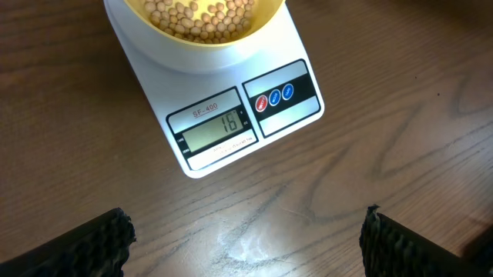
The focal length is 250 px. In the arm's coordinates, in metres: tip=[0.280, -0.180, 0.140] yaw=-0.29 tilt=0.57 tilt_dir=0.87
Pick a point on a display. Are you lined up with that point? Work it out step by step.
Display: at (225, 125)
Where the gripper would land: (208, 183)
Error right in the image ≈ 0.011 m
Error up in the image ≈ 0.052 m
Image right, in the arm's axes = (cos(yaw), sin(yaw)) = (cos(-0.29), sin(-0.29)) = (0.958, -0.286)
Image up, in the arm's axes = (-sin(yaw), cos(yaw)) = (0.286, 0.958)
Move = error right × image right + error up × image up = 0.011 × (0.958, -0.286) + 0.052 × (0.286, 0.958) = (0.025, 0.047) m
New position = tip + move = (0.280, -0.180) + (0.025, 0.047) = (0.305, -0.133) m
Length of the move = √(0.025² + 0.047²) = 0.053 m
Lined up (within 0.02 m)? 0.053 ≥ 0.02, so no
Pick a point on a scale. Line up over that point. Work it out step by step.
Scale: at (228, 108)
Where the gripper would land: (208, 183)
Error right in the image ≈ 0.013 m
Error up in the image ≈ 0.068 m
Image right, in the arm's axes = (cos(yaw), sin(yaw)) = (cos(-0.29), sin(-0.29)) = (0.958, -0.286)
Image up, in the arm's axes = (-sin(yaw), cos(yaw)) = (0.286, 0.958)
Move = error right × image right + error up × image up = 0.013 × (0.958, -0.286) + 0.068 × (0.286, 0.958) = (0.032, 0.061) m
New position = tip + move = (0.280, -0.180) + (0.032, 0.061) = (0.312, -0.119) m
Length of the move = √(0.032² + 0.061²) = 0.069 m
Lined up before the move (within 0.02 m)? 0.069 ≥ 0.02, so no
